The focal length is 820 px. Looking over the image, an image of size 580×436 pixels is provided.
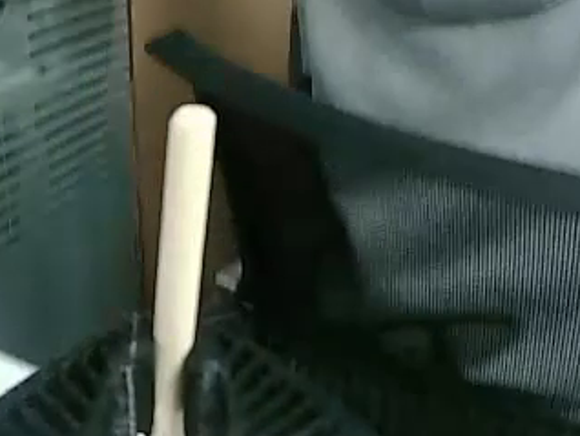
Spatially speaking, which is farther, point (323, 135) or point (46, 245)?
point (46, 245)

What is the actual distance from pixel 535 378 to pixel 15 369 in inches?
14.99

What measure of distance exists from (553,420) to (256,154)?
1.038 feet

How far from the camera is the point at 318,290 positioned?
716 millimetres

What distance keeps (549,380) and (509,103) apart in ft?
0.71

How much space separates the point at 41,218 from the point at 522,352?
62.8 cm

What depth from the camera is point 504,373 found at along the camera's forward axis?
65.0 centimetres

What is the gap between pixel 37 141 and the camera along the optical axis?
97.6cm

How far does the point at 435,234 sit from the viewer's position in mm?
612

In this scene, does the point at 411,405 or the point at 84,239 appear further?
the point at 84,239

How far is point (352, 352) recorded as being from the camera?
2.402ft

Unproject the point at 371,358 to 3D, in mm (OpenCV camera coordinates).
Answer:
(70, 122, 725)

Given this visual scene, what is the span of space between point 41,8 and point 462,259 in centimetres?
58.6

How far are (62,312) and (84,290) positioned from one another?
50 millimetres

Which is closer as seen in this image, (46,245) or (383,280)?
(383,280)

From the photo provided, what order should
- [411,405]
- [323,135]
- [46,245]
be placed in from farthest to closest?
[46,245] → [411,405] → [323,135]

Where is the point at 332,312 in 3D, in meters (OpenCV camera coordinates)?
(0.037, 0.082, 0.717)

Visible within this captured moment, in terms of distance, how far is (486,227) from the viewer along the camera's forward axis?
59.1 cm

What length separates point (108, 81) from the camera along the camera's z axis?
1.08 m

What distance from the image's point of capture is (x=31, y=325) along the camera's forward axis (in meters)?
1.04

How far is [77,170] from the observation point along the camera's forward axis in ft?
3.48

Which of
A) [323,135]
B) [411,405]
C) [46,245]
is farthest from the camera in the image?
[46,245]

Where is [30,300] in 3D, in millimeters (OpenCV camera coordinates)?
(-332, 105, 1027)
